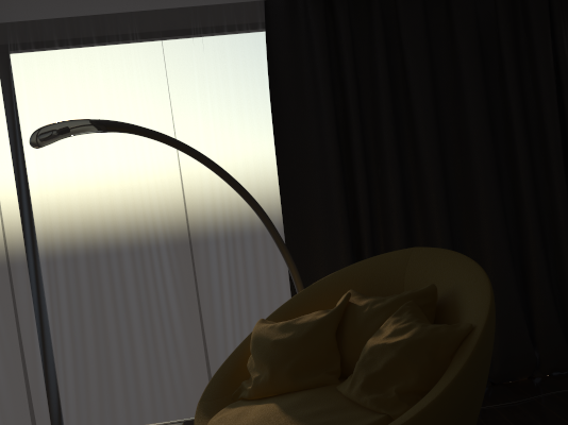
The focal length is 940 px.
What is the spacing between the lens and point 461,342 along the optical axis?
358 cm

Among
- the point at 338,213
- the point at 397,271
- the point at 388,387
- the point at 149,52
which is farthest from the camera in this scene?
the point at 149,52

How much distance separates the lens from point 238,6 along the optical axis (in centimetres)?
607

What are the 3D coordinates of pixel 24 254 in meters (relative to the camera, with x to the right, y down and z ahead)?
(-1.58, 0.27, 5.92)

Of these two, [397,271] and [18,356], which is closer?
[397,271]

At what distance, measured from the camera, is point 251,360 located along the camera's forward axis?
171 inches

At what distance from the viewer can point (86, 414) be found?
231 inches

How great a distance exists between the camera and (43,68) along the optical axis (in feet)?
19.6

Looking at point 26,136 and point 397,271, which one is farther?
point 26,136

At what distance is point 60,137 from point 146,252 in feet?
5.74

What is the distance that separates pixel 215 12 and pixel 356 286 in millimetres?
2365

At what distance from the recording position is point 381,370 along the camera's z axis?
3.61m

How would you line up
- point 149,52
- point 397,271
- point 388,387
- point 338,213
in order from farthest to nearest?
point 149,52
point 338,213
point 397,271
point 388,387

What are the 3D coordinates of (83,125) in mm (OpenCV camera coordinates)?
(-898, -386, 4372)

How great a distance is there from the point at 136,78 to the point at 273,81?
35.5 inches

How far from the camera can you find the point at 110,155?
5927 millimetres

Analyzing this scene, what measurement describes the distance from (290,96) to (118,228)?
134 cm

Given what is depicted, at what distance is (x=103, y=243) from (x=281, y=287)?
1134mm

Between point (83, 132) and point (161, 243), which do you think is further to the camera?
point (161, 243)

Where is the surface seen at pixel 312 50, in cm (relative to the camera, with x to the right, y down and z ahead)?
(18, -97, 569)

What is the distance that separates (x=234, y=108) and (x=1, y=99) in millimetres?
1395

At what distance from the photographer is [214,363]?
235 inches

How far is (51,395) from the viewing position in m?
5.85
